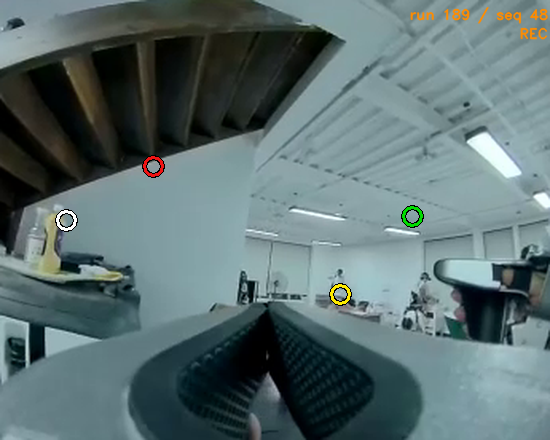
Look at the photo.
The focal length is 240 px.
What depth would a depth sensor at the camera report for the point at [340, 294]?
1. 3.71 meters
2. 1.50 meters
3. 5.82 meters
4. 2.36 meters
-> 3
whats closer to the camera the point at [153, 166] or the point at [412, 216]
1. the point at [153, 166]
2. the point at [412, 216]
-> 1
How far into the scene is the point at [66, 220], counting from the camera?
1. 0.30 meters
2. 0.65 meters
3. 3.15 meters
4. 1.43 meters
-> 4
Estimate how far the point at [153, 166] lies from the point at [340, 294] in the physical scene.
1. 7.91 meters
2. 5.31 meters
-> 2
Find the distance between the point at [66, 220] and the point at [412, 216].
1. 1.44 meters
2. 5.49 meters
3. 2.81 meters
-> 2
